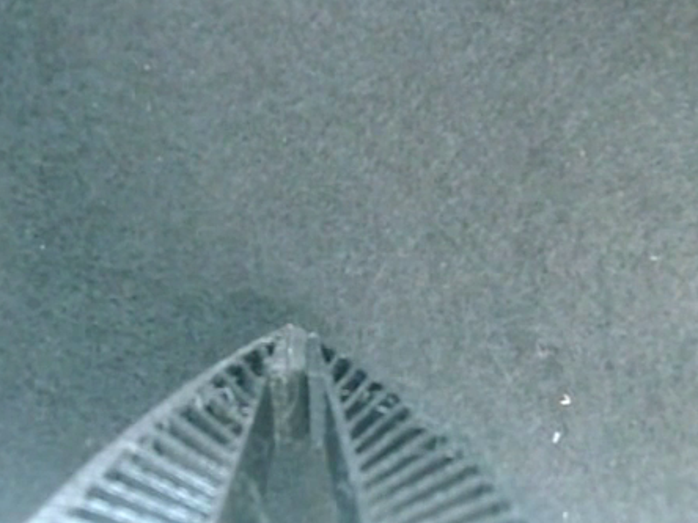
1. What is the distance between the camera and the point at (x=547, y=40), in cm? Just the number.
16.1
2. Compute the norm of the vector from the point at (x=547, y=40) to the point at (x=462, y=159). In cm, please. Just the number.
3.3
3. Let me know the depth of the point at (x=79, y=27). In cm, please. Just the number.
16.7
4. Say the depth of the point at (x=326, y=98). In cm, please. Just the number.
16.7
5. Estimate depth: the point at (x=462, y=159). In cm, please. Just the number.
16.6
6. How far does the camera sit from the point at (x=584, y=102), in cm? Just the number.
16.3
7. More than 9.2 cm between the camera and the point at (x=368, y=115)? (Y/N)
Y
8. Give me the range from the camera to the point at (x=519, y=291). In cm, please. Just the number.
16.4
